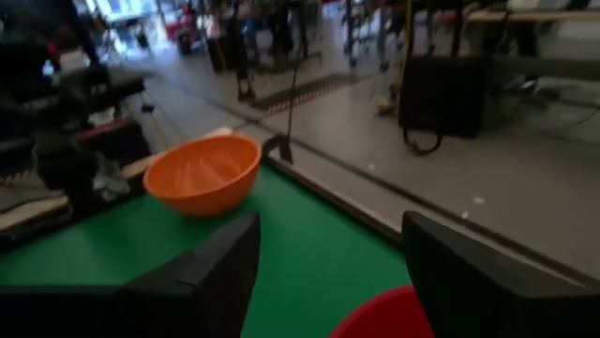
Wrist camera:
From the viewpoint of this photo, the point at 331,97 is 3.34 meters away.
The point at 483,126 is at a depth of 2.41 meters.
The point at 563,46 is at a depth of 2.60 meters.
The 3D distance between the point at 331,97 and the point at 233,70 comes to 1.73 meters.
